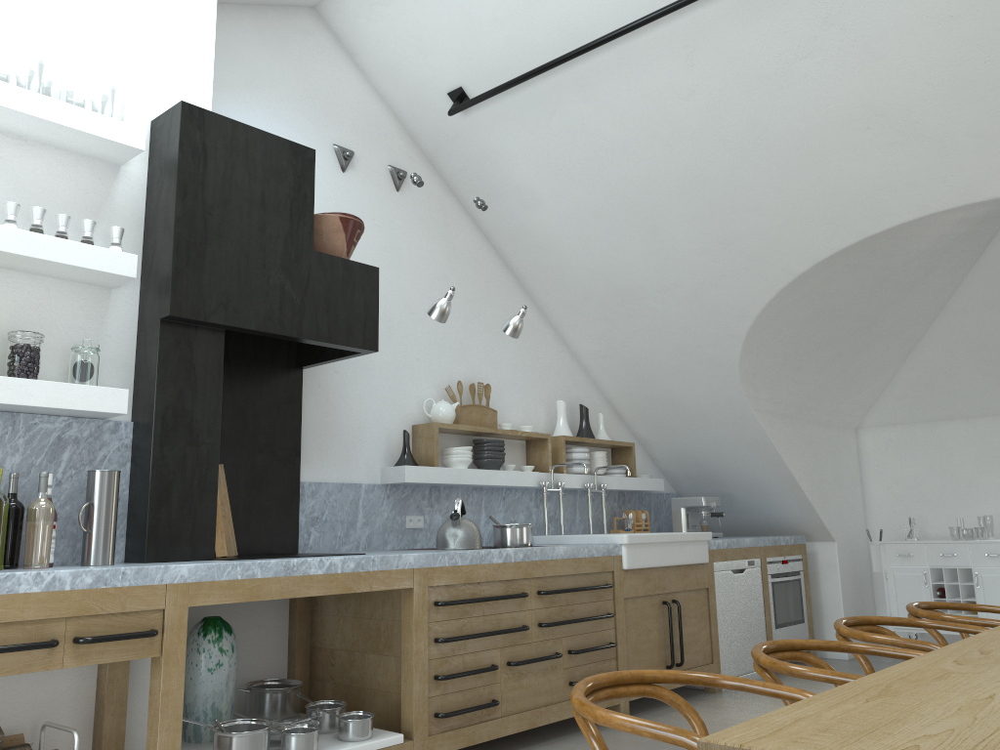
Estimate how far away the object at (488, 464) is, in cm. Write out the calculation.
Edges: (473, 463), (504, 463)
Real size ≈ 19.6 cm
Apparent size = 504 - 473 = 31 px
Focal length ≈ 870 px
Distance = focal length × real size / apparent size = 870 × 19.6 / 31 = 550.1 cm
